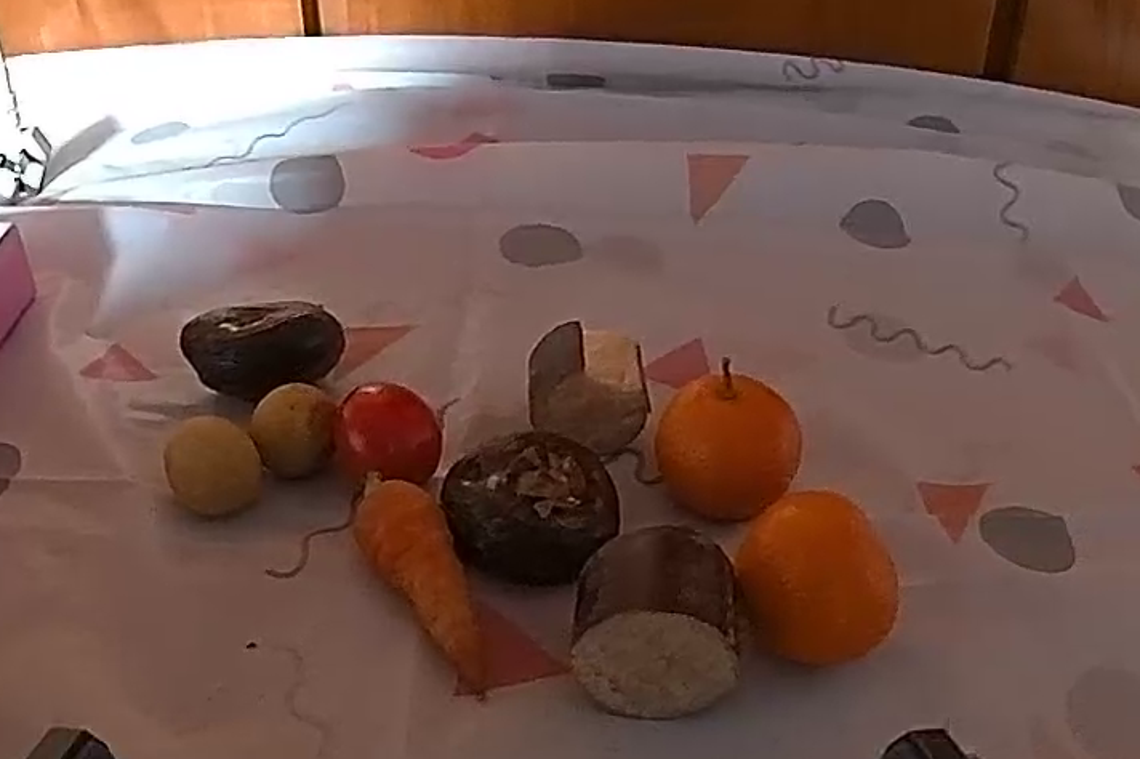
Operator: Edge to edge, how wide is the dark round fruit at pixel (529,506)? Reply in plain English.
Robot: The dark round fruit at pixel (529,506) measures 4.1 cm across.
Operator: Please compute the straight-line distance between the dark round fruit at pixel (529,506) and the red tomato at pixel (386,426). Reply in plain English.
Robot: The straight-line distance between the dark round fruit at pixel (529,506) and the red tomato at pixel (386,426) is 4.8 cm.
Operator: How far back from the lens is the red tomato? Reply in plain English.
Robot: Along the camera's viewing axis, the red tomato is 25.7 cm out.
